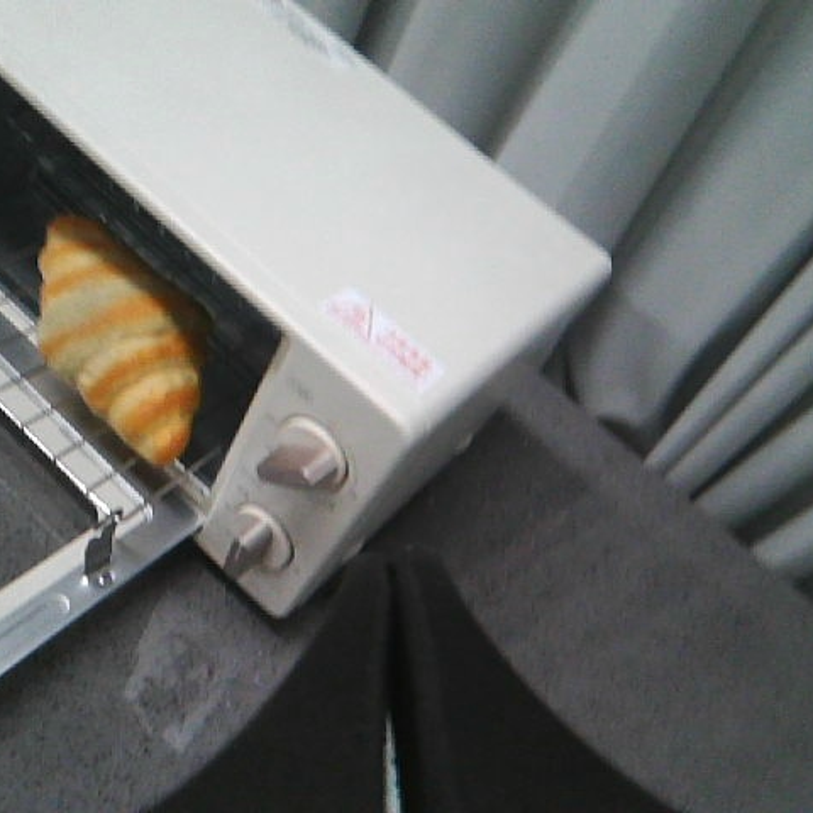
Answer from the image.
the bread near (x=122, y=334) camera range: 15 in
the bread near (x=122, y=334) size along longest axis: 4 in
